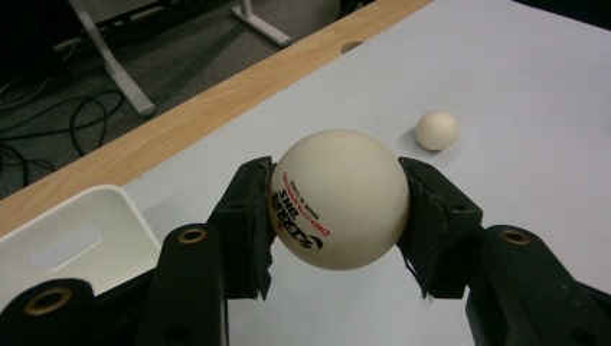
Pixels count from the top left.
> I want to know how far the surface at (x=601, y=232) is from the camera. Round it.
10 inches
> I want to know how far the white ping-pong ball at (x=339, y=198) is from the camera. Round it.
3 inches
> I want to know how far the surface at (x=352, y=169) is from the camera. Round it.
3 inches
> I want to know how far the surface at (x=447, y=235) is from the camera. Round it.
3 inches
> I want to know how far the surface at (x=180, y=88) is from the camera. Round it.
56 inches
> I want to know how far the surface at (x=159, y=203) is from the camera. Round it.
12 inches
